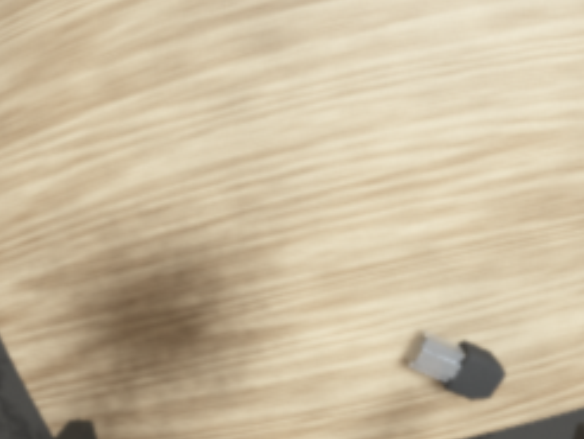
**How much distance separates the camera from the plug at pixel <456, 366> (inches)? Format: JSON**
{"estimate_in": 6.4}

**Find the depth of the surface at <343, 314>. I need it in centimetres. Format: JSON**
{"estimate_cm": 17.2}

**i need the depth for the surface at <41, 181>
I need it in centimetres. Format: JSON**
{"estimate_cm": 16.4}

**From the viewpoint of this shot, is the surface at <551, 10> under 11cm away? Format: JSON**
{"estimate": false}

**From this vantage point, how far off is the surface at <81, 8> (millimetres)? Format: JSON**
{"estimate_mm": 148}

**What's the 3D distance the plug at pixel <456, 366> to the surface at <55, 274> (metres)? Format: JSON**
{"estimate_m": 0.138}

